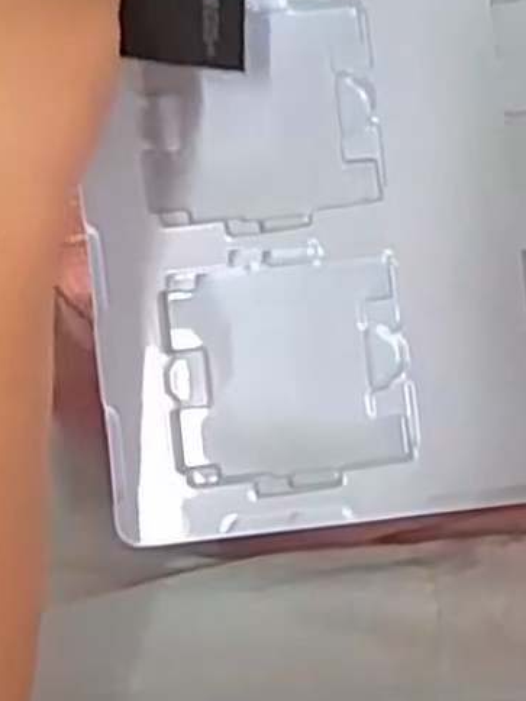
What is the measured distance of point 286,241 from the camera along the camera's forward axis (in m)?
0.41

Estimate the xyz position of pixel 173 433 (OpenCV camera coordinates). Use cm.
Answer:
(-3.4, 3.1, 40.7)

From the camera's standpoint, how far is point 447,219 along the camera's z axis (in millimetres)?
404

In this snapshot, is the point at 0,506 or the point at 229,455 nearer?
the point at 0,506

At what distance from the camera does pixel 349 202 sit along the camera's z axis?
16.09 inches

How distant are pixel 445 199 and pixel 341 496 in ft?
0.40

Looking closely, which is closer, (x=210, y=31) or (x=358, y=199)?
(x=210, y=31)

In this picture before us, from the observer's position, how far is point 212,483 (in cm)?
40.9

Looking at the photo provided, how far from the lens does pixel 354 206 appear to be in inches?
16.09

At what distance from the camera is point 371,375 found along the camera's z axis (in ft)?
1.35

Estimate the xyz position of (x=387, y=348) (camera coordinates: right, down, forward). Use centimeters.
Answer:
(4.8, -0.1, 40.9)

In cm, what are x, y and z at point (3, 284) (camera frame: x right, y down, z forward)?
(-6.9, -1.8, 29.1)

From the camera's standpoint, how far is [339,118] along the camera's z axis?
0.41 m

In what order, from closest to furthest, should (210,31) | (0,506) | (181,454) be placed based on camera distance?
(0,506), (210,31), (181,454)

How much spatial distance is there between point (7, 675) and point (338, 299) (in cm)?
18.7

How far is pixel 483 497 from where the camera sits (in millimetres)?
399

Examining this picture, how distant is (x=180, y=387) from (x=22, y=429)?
0.386ft

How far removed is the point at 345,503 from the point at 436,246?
104mm

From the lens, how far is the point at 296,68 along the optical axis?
0.41 meters

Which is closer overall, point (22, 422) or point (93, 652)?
point (22, 422)

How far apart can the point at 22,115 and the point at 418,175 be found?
163 millimetres

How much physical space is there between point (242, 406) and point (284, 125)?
0.11 meters

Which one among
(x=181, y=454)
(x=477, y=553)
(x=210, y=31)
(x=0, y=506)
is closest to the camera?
(x=0, y=506)
